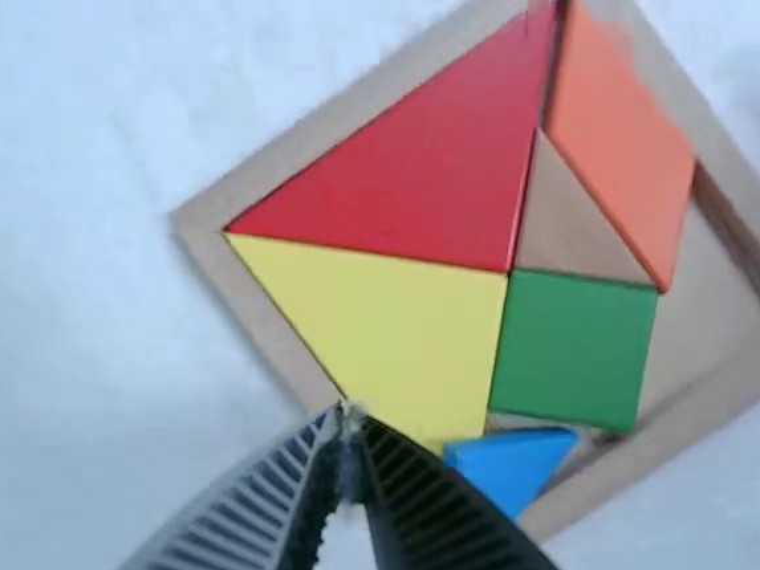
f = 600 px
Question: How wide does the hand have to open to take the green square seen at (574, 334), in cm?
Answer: 3.2 centimeters.

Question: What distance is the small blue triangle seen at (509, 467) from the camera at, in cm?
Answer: 13.4 centimeters.

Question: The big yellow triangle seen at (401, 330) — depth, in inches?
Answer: 5.3 inches.

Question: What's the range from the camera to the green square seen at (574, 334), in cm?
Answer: 13.3 centimeters.

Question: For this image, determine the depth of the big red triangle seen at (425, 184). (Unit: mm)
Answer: 133 millimeters.

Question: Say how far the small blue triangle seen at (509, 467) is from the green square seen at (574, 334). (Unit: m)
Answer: 0.033 meters.

